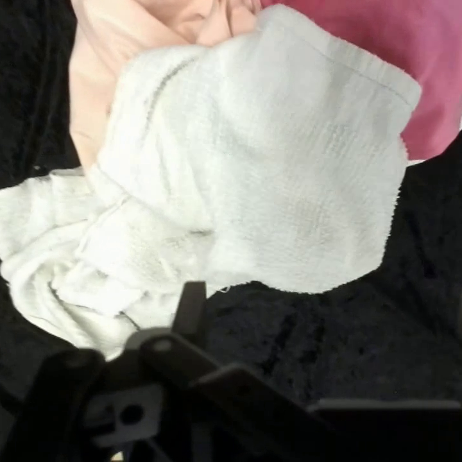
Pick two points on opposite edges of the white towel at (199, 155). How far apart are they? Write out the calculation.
Physical span: about 17.6 cm
Endpoints: (161, 49), (245, 282)
Span in pixels = sqrt((245 - 161)^2 + (282 - 49)^2) = 248 px
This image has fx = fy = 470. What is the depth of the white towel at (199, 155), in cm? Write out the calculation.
Distance = focal length * physical span / span in pixels = 470 * 17.6 / 248 = 33.4 cm
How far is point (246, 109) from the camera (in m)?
0.303
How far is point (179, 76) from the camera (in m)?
0.314
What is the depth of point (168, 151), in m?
0.325
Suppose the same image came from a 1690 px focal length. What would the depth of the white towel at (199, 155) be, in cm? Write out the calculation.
Distance = focal length * physical span / span in pixels = 1690 * 17.6 / 248 = 119.9 cm
